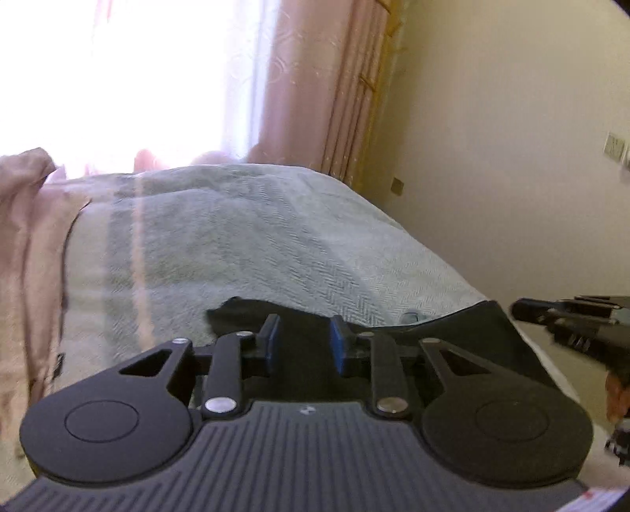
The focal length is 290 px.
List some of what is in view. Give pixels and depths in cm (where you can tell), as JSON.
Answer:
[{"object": "pink quilt", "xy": [28, 252]}, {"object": "black pants", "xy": [465, 339]}, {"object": "pale green bedspread", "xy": [244, 244], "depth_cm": 47.7}, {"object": "cream wall", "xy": [512, 158], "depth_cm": 102.9}]

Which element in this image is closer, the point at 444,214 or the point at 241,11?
the point at 241,11

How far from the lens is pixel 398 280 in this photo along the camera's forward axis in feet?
1.47

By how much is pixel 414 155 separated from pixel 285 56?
88.0 centimetres

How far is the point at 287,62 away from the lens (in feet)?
3.92

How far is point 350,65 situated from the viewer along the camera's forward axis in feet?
4.46

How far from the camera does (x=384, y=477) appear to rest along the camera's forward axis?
1.68 inches

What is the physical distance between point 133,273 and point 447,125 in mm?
1509

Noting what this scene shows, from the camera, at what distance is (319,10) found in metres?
1.09

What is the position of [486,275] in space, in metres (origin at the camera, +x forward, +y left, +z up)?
(1.264, -0.852, -0.067)

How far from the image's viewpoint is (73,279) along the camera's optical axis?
34.6 cm

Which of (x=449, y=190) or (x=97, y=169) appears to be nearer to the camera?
(x=97, y=169)

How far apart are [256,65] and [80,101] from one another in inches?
30.69

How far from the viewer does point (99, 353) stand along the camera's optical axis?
0.908 feet

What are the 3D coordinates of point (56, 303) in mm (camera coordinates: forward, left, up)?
(293, 339, -55)

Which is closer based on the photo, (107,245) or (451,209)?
(107,245)

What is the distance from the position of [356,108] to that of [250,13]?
2.669 feet

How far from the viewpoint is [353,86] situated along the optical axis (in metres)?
1.42
